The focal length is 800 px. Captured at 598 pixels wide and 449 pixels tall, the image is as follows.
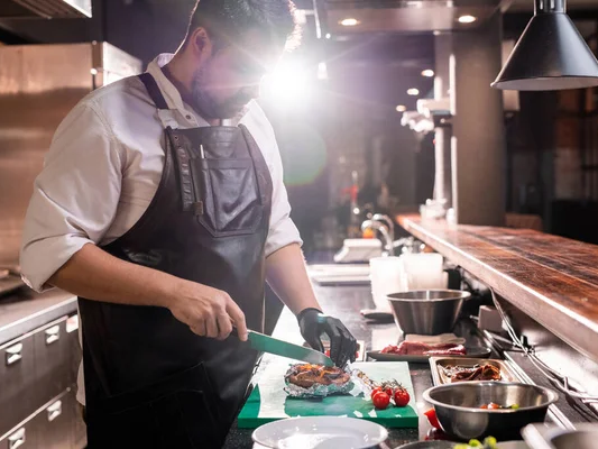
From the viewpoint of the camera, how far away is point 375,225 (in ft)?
19.6

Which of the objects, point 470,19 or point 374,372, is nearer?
point 374,372

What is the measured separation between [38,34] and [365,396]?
5.36m

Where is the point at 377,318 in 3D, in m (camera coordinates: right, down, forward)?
(0.34, 0.40, 3.43)

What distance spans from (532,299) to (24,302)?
2.93 m

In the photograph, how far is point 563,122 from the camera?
11.9 m

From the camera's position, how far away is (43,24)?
21.5 feet

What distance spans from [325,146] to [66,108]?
6478 mm

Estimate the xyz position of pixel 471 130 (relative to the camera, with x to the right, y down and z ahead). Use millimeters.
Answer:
(1194, -647, 5510)

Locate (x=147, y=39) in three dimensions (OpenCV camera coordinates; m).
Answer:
(-1.44, -1.76, 7.61)

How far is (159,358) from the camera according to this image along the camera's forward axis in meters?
2.12

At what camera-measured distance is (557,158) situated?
11861 mm

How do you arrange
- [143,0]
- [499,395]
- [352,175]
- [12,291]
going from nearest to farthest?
[499,395] < [12,291] < [143,0] < [352,175]

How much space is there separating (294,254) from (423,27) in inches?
119

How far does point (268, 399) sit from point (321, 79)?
24.0 ft

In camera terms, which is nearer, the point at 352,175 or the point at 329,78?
the point at 329,78

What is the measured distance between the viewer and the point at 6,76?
16.3 ft

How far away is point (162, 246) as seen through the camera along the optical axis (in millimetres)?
2140

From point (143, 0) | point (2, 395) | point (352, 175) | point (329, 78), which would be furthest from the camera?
point (352, 175)

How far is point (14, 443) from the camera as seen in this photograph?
3.59 meters

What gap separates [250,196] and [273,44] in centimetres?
43

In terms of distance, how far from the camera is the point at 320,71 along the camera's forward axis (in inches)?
307
